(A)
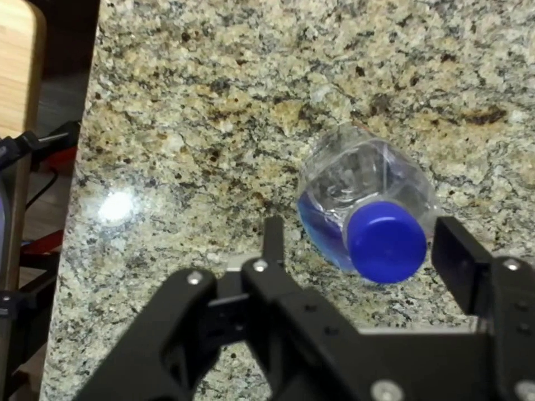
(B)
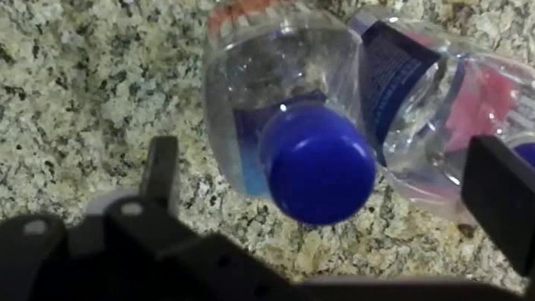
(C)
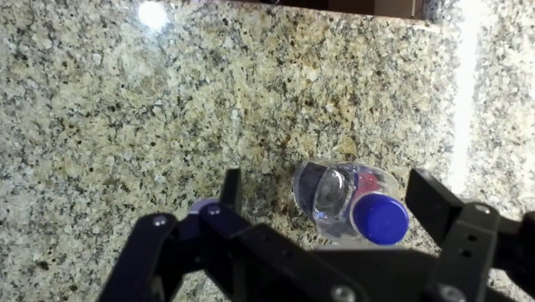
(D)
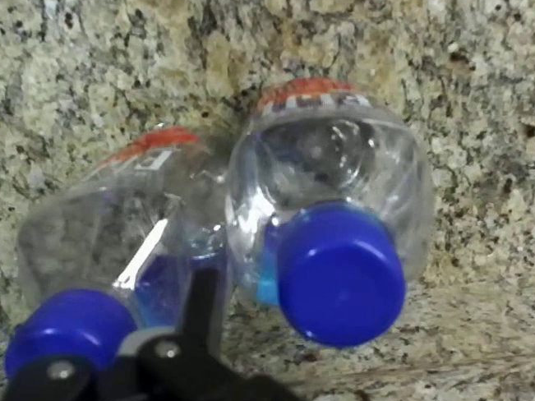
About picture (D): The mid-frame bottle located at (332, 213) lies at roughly 14.9 centimetres from the camera.
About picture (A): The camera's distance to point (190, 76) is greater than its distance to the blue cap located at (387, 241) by 16.7 centimetres.
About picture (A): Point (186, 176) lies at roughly 34.2 centimetres from the camera.
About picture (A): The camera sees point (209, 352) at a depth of 11.6 centimetres.
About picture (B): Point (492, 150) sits 15.6 centimetres from the camera.
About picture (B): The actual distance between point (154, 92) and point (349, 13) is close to 12.2 centimetres.
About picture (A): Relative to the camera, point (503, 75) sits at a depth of 29.8 centimetres.
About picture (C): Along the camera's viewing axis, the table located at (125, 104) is 35.0 centimetres out.
